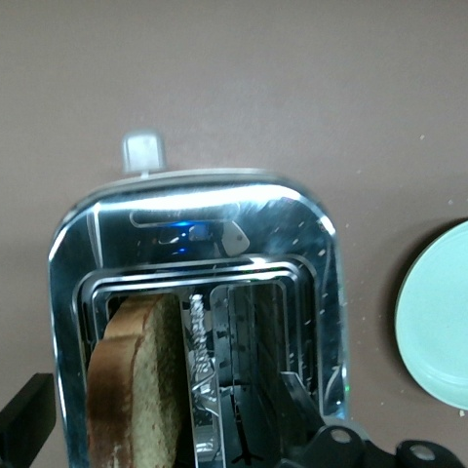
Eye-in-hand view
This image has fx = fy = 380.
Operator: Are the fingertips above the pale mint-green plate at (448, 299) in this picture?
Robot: No.
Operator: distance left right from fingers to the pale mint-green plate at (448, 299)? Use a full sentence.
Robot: The sideways correction needed to align the end effector with the pale mint-green plate is 26.9cm to the right.
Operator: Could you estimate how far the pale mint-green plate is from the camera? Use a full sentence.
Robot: Judging by eye, the pale mint-green plate is 37.7cm from the camera.
